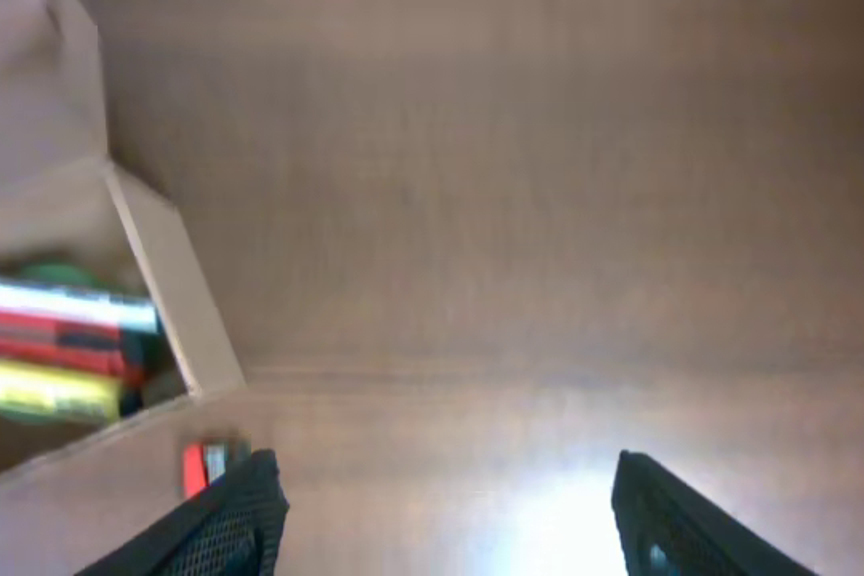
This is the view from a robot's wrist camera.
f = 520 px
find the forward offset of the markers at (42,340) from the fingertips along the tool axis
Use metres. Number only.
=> 0.19
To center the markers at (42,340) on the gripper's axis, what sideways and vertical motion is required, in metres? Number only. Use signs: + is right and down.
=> [-0.24, 0.08]
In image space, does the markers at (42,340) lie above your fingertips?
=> yes
